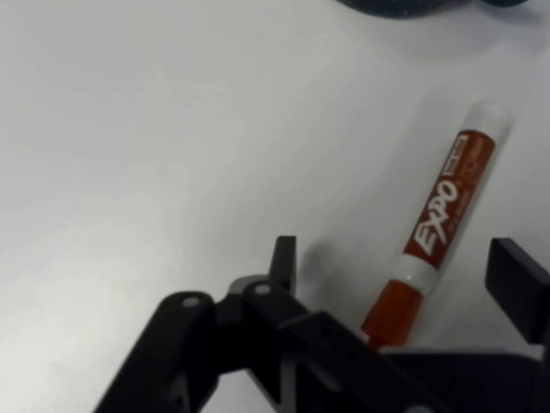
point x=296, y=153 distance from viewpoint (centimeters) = 19.6
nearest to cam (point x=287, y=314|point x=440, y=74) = point x=287, y=314
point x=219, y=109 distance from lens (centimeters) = 20.2
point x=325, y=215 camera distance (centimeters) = 18.8
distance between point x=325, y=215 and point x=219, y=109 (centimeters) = 7.1
